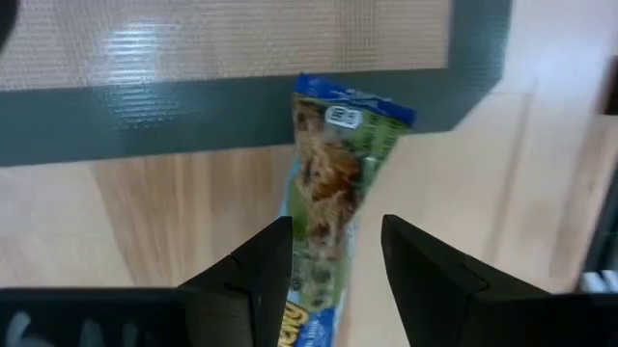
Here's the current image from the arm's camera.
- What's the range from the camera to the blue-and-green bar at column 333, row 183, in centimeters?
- Approx. 10.9 cm
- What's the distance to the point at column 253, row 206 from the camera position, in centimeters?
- Approx. 13.2 cm
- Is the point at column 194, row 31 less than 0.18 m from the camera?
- Yes
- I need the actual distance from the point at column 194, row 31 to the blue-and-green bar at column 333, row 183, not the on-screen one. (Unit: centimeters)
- Approx. 7.2 cm
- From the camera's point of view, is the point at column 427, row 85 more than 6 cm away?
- Yes
